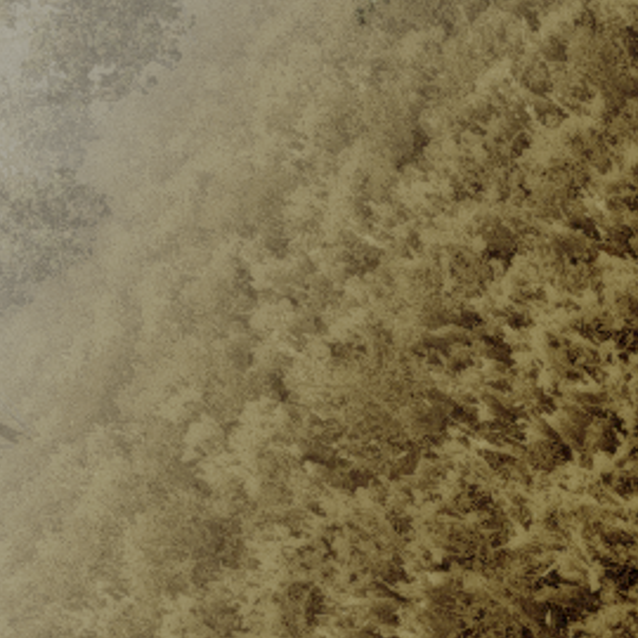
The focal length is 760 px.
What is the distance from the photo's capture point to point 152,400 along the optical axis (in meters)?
7.56

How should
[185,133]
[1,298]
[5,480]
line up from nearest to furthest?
[5,480], [185,133], [1,298]

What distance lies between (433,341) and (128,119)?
1437cm

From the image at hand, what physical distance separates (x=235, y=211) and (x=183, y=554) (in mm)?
4272

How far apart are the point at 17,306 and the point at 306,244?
10.5m

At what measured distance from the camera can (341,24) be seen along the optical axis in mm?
9177

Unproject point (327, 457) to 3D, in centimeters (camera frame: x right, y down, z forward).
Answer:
(8, 106, 568)

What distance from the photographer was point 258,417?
5.65 metres

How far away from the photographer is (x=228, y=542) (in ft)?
20.3

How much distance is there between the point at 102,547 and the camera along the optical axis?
6.93 m

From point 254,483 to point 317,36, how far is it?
757 centimetres

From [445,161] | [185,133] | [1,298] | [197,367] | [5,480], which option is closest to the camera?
[445,161]

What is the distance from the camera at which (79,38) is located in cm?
1559

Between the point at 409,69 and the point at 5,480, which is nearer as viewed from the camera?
the point at 409,69

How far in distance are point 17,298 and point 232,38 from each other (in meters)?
6.95

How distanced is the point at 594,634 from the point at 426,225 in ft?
12.0

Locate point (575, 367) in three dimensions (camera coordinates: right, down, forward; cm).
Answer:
(138, 27, 394)

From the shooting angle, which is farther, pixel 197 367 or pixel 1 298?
pixel 1 298

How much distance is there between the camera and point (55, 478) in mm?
8889

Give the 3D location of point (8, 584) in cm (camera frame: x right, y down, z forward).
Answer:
(-329, 286, 819)

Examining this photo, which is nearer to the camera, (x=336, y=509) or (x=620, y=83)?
(x=336, y=509)

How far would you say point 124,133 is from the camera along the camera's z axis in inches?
687

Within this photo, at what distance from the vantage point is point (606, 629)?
8.79 feet
